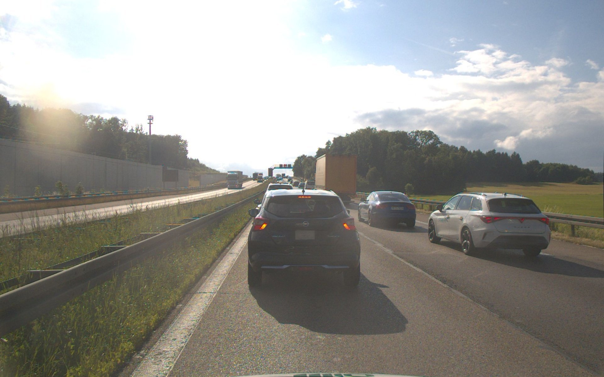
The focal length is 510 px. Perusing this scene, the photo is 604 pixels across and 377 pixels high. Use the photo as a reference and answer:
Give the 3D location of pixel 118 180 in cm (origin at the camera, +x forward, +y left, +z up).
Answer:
(7778, 2890, 66)

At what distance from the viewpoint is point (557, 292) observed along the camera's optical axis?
25.1ft

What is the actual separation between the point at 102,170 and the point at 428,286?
7017cm

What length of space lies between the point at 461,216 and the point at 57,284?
1019cm

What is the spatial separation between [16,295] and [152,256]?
385cm

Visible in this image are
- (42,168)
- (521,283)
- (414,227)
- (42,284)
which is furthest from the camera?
(42,168)

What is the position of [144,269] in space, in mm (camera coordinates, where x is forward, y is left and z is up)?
(7155, 2283, -1132)

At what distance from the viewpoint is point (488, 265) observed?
1014 centimetres

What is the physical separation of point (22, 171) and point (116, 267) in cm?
4969

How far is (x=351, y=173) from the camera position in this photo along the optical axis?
135ft

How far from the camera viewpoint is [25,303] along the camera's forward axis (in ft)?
12.6

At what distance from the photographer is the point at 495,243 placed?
11.1 m

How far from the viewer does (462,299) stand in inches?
278

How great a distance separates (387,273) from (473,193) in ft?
15.4

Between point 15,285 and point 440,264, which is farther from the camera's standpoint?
point 440,264

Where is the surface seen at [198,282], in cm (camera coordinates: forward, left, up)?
(822, 176, -150)

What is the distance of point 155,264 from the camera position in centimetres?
759

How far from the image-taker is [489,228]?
1121 centimetres

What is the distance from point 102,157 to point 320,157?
138ft

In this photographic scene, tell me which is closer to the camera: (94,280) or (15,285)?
(15,285)

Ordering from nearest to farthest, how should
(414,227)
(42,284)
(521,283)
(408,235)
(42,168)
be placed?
(42,284) < (521,283) < (408,235) < (414,227) < (42,168)

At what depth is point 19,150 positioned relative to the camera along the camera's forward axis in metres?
48.2

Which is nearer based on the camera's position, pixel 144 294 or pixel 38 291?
pixel 38 291
